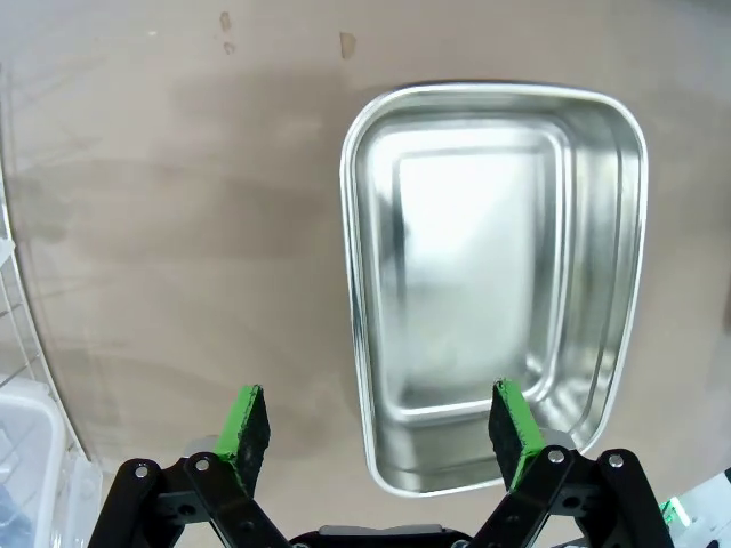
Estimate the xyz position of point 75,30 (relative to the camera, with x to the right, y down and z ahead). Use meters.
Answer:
(-0.153, -0.130, 0.152)

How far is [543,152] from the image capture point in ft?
0.623

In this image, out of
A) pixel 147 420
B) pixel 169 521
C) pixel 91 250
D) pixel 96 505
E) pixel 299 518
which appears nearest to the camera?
pixel 169 521

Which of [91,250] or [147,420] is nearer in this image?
[91,250]

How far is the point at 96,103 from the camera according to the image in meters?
0.167

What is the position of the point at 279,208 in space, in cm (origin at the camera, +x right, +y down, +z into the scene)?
(-4.0, -3.2, 19.2)

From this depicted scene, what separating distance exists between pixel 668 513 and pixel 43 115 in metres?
0.942

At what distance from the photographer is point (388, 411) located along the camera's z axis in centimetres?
23.2

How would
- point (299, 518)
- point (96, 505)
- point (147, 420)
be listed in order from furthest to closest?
point (299, 518)
point (147, 420)
point (96, 505)

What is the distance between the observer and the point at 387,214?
0.196 metres

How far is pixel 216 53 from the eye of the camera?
6.51 inches

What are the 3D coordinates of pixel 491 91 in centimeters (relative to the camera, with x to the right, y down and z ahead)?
(4.9, -7.1, 14.4)

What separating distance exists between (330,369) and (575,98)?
0.179 m

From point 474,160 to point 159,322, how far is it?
185 millimetres

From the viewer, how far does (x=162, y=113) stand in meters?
0.173

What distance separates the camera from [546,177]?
0.637 feet

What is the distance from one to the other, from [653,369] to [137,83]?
36.7 centimetres

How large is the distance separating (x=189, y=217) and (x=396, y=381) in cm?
14.1

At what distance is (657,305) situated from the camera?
0.225m

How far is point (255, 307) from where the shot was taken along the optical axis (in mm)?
208

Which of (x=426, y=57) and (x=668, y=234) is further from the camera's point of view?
(x=668, y=234)

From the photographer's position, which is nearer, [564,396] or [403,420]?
[564,396]

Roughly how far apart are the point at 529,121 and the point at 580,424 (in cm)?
16.1
